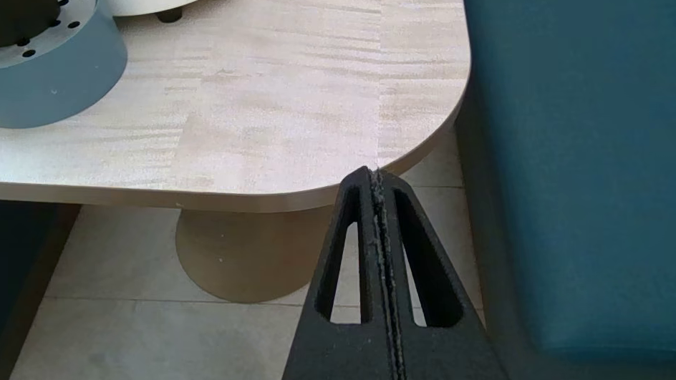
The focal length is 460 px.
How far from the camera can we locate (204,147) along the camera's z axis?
30.0 centimetres

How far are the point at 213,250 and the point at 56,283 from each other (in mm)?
386

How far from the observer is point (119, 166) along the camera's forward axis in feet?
0.96

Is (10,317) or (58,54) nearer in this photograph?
(58,54)

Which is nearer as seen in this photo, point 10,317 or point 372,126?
point 372,126

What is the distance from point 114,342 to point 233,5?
804 mm

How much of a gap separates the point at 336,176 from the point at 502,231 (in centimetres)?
47.1

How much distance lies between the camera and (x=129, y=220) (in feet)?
3.58

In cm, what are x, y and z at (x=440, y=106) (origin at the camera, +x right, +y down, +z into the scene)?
(7.0, -5.7, 31.9)

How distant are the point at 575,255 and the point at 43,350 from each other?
1.00 meters

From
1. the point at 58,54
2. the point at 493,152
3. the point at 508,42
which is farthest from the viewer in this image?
the point at 508,42

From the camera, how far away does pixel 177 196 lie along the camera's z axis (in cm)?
28.3

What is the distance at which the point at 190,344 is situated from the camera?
914 mm

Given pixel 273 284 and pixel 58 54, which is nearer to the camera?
pixel 58 54

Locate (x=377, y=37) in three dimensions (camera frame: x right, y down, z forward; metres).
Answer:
(0.030, -0.119, 0.362)

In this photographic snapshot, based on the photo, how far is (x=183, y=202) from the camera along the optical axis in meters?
0.29

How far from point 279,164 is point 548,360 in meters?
0.47

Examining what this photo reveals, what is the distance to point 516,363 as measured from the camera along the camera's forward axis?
63.8cm

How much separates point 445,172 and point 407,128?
2.823 feet

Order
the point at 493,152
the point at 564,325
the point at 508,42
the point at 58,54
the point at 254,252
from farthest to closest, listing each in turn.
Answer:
the point at 254,252 → the point at 508,42 → the point at 493,152 → the point at 564,325 → the point at 58,54

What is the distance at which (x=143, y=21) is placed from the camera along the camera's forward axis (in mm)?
383

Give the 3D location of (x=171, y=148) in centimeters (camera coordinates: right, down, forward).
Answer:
(-11.0, -2.7, 30.0)

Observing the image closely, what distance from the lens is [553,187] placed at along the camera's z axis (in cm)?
64.1
